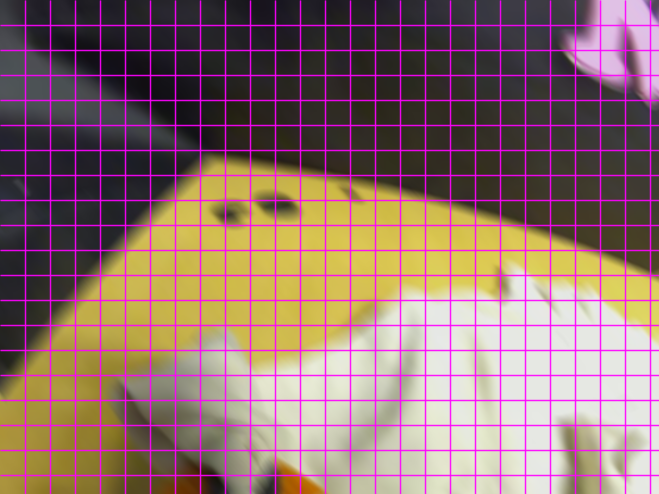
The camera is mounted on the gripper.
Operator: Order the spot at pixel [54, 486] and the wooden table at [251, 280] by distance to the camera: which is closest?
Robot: the spot at pixel [54, 486]
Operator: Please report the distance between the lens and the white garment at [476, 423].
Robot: 23.0 centimetres
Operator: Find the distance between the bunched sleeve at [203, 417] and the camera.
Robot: 11.7 centimetres
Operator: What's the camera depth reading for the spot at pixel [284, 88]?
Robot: 46.6 centimetres
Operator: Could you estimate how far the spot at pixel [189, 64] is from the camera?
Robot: 43.0 centimetres
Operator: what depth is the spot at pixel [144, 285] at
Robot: 34.0 centimetres
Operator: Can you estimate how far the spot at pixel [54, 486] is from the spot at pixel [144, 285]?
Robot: 23.2 centimetres
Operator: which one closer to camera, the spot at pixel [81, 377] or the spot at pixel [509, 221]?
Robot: the spot at pixel [81, 377]
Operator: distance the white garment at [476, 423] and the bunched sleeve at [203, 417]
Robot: 20.3 centimetres
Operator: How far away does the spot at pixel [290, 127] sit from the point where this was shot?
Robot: 51.5 centimetres
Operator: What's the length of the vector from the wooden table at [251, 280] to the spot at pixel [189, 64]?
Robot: 34.0 centimetres
